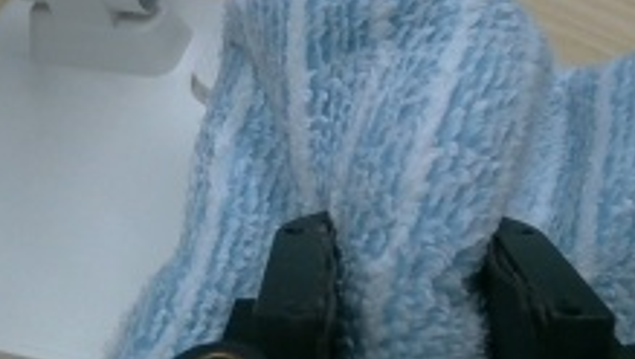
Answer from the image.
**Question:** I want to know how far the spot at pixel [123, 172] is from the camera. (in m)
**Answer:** I'd estimate 0.184 metres.

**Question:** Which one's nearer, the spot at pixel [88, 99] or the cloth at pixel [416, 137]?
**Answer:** the cloth at pixel [416, 137]

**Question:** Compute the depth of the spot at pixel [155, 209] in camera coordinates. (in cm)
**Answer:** About 17.4 centimetres from the camera.

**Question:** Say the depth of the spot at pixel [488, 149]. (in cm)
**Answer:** Somewhere near 9.3 centimetres.

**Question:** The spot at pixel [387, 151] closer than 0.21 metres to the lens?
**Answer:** yes

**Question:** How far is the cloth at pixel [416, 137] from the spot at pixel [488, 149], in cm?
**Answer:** Looks like 1.1 centimetres.

